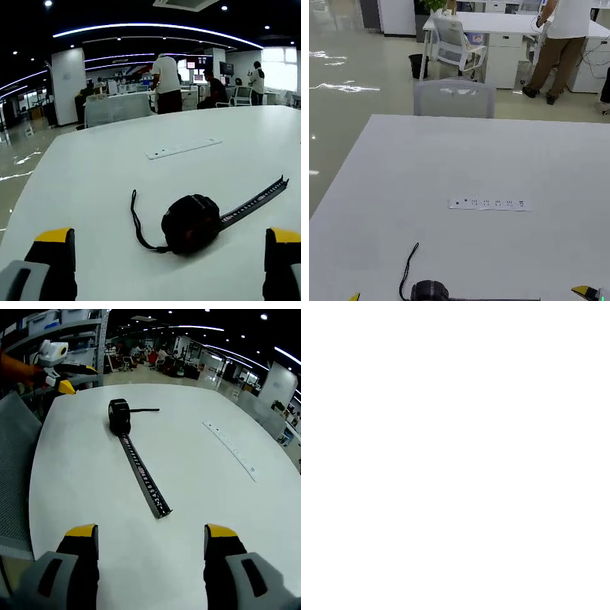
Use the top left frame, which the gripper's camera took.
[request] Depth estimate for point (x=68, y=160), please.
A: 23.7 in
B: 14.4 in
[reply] A
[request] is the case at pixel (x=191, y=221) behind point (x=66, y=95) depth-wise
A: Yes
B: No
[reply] B
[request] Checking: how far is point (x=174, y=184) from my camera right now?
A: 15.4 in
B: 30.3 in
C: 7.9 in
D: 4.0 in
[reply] A
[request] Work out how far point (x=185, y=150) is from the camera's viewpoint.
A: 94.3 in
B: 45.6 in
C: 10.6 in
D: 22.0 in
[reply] D
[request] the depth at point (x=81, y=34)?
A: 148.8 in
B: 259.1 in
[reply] A
